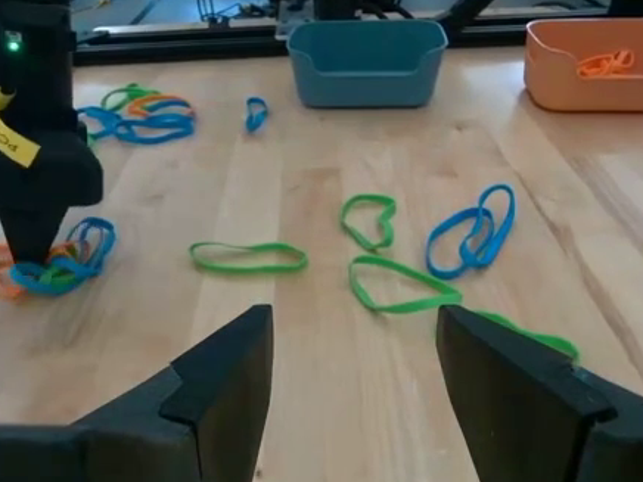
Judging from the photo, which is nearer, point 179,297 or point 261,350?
point 261,350

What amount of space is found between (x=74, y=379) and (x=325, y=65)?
42.2 centimetres

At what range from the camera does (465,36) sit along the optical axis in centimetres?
61.6

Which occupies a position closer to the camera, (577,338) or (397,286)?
(577,338)

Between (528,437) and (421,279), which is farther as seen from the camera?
(421,279)

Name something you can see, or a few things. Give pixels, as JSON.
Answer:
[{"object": "green band", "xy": [248, 257]}]

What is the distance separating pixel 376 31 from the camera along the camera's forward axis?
519 millimetres

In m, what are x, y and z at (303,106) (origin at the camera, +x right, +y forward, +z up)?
(-0.019, 0.500, 0.139)

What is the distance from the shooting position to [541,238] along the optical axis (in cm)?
32.3

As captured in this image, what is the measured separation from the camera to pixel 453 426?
22.0cm

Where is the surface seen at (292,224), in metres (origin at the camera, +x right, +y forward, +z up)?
(-0.021, 0.344, 0.012)

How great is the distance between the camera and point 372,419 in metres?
0.224

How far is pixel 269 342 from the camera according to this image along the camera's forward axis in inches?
3.90

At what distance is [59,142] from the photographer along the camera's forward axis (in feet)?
0.723

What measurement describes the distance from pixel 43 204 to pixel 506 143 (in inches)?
14.28

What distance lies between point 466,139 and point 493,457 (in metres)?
0.387

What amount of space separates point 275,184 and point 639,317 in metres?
0.261

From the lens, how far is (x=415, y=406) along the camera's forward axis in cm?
22.9
